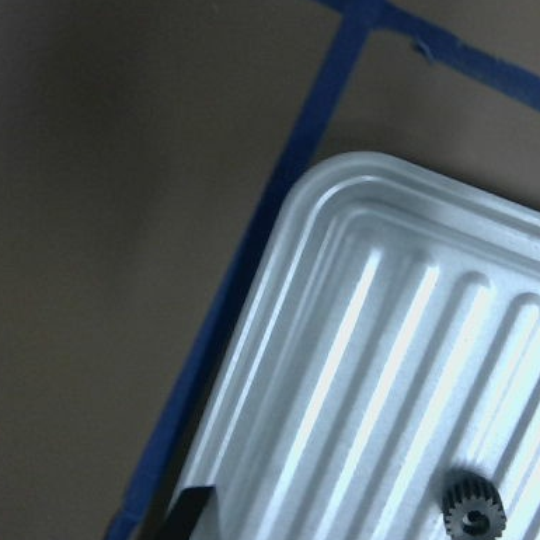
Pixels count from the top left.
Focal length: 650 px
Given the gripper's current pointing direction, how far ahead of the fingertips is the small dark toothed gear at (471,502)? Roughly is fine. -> Still 6 cm.
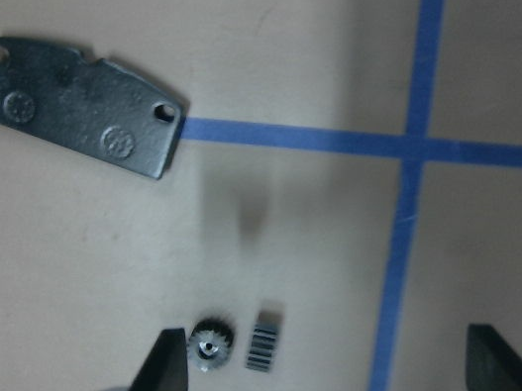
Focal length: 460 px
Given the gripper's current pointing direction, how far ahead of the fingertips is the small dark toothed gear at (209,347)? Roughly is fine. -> Still 5 cm.
